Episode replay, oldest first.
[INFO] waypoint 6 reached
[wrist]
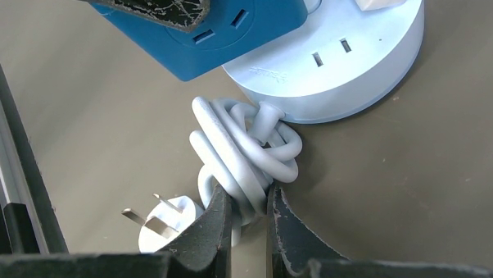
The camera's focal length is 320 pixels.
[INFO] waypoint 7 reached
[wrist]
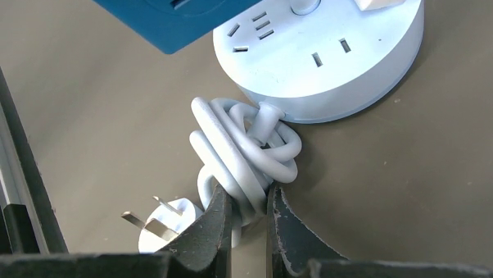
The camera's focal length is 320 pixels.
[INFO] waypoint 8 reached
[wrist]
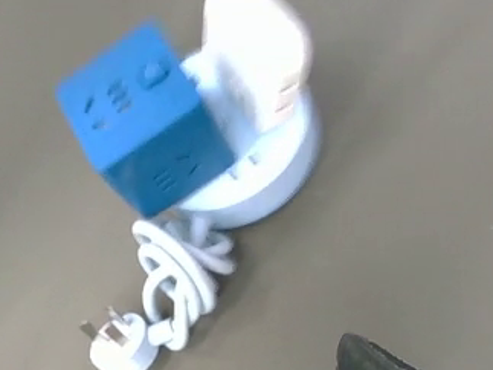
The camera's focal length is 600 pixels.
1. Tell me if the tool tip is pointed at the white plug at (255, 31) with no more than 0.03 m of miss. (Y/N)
N
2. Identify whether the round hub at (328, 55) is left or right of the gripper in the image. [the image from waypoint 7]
Right
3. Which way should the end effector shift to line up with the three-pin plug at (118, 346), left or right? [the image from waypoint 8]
Left
